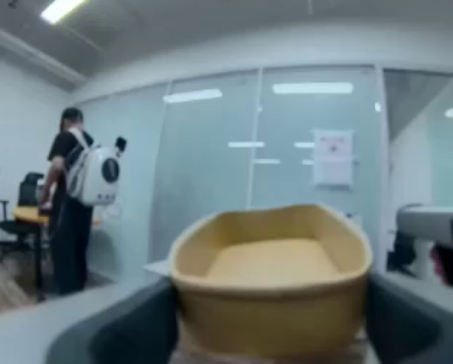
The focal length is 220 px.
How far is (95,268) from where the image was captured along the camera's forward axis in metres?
2.578

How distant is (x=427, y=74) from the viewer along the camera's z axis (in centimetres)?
130.4

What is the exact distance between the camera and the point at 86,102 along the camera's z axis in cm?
306.3

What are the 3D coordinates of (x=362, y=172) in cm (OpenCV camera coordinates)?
(103.8, -6.6, 145.6)

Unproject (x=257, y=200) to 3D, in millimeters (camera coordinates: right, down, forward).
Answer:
(252, 151, 1779)

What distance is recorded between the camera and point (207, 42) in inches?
88.89

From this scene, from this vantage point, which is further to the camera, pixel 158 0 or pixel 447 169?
pixel 158 0

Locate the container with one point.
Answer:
(270, 277)

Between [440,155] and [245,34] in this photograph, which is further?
[245,34]

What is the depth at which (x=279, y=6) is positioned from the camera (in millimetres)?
1953

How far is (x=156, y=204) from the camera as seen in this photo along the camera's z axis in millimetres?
2213

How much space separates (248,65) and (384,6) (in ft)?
5.255

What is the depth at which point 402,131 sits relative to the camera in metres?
1.433

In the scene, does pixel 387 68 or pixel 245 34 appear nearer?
pixel 387 68

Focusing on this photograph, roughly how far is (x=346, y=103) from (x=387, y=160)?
0.591m

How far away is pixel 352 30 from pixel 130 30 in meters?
3.148

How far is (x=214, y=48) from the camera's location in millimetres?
2200

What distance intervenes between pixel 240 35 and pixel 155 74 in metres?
1.128
